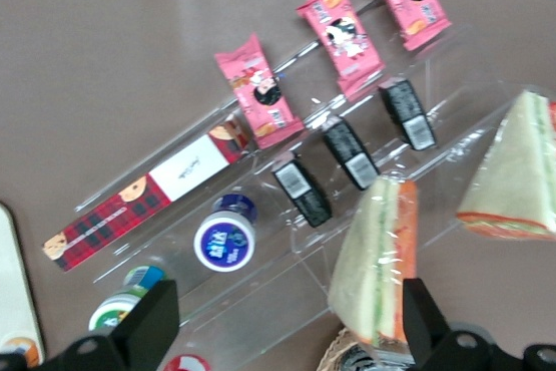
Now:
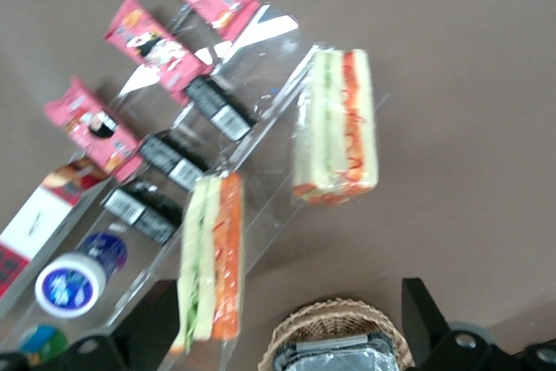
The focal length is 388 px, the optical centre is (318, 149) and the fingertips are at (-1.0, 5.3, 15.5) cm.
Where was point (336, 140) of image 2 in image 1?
out of view
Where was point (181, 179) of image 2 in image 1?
[354, 171]
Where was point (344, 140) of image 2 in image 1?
out of view
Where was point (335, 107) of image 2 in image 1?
[552, 154]
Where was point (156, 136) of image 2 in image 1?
[345, 123]
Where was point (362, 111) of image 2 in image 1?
out of view
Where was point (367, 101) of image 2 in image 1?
out of view
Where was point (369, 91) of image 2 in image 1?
out of view
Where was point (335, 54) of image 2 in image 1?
[541, 100]
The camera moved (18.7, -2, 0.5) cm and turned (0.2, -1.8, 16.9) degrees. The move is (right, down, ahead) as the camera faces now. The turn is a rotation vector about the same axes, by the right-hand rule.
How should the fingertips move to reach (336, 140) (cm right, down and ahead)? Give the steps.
Same point in image 1: out of view, so can't triangulate
Depth ≈ 29.3 cm
Right of the camera = (x − centre x) × depth / focal length = (336 − 318) × 29.3 / 388 = 1.4 cm
Down from the camera = (y − centre y) × depth / focal length = (140 − 149) × 29.3 / 388 = -0.7 cm
Offset = (right, down, depth) − fingertips = (1.4, -0.7, 29.3) − (-1.0, 5.3, 15.5) = (2.4, -6.0, 13.8) cm
If I closed now, would that point be between the fingertips? no
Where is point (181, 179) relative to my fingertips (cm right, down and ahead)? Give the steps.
Same point in image 1: (354, 171)
Lens distortion: small
Corrected for the turn = (354, 171) rotated by (-0.2, 1.8, -16.9) degrees = (371, 159)
Disparity in x = 371 − 181 = 190 px
Pixels from centre = 371 − 318 = 53 px
Depth = (focal length × move right − pixels from centre × move ahead) / disparity = (388 × 18.7 − 53 × 0.5) / 190 = (7255.6 − 26.5) / 190 = 7229.1 / 190 = 38.0 cm
Right of the camera = (x − centre x) × depth / focal length = (181 − 318) × 38.0 / 388 = -13.4 cm
Down from the camera = (y − centre y) × depth / focal length = (179 − 149) × 38.0 / 388 = 2.9 cm
Offset = (right, down, depth) − fingertips = (-13.4, 2.9, 38.0) − (-1.0, 5.3, 15.5) = (-12.4, -2.4, 22.5) cm
If I closed now, would that point be between the fingertips? no
